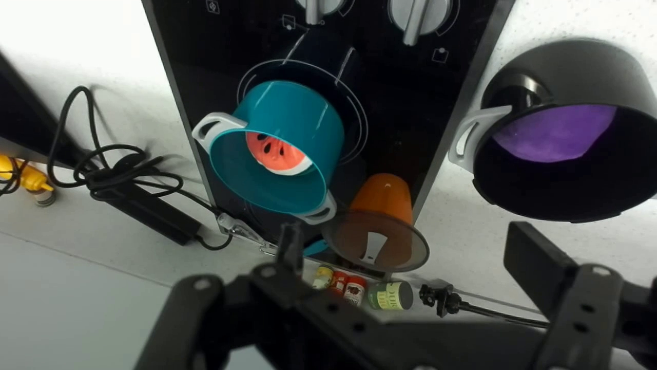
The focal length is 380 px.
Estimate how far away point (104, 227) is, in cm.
72.5
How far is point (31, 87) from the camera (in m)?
0.50
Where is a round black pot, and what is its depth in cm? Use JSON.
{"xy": [587, 72], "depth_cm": 23.2}
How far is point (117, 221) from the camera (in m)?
0.73
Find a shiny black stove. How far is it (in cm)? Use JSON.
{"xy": [405, 103], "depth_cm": 34.3}
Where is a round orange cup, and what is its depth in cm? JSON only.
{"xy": [383, 195], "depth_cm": 39.2}
